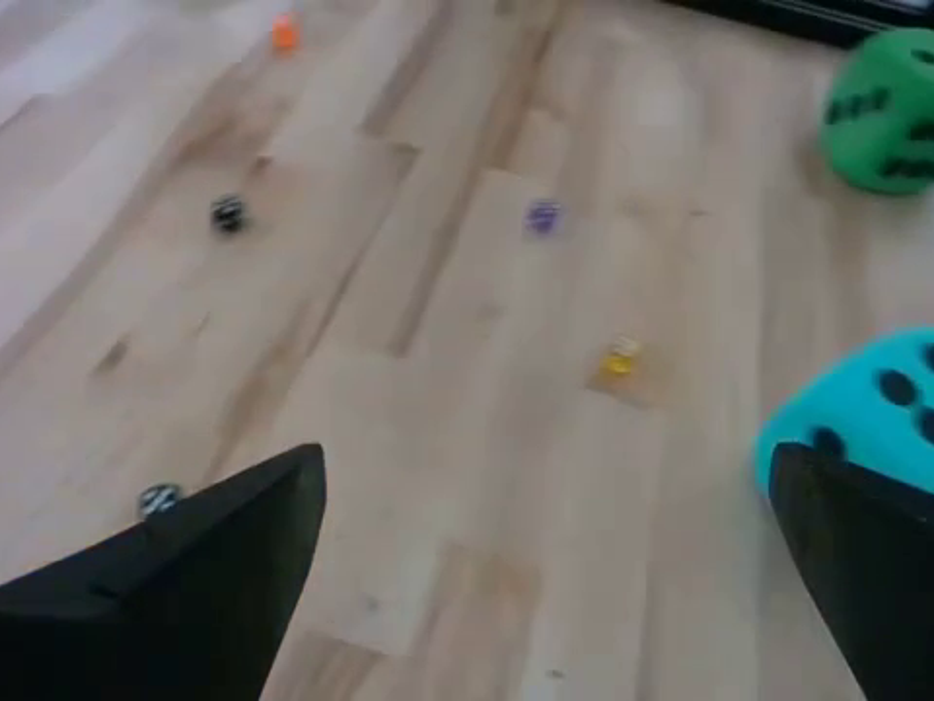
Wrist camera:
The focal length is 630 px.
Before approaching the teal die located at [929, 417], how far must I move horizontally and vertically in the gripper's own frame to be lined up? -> 14.9 centimeters right, 4.4 centimeters down
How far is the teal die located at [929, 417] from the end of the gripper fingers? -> Approximately 19.2 centimeters
